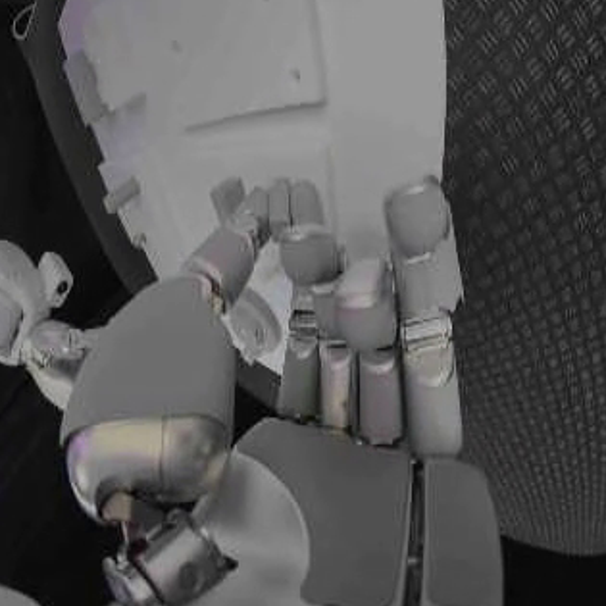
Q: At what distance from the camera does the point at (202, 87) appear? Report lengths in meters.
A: roughly 0.117 meters
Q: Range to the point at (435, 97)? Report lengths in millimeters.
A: roughly 78 millimeters
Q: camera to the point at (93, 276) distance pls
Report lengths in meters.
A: roughly 0.958 meters
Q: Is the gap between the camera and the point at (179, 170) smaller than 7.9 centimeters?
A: no
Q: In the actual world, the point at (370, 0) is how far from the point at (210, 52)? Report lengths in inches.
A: roughly 3.2 inches
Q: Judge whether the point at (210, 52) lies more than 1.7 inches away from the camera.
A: yes
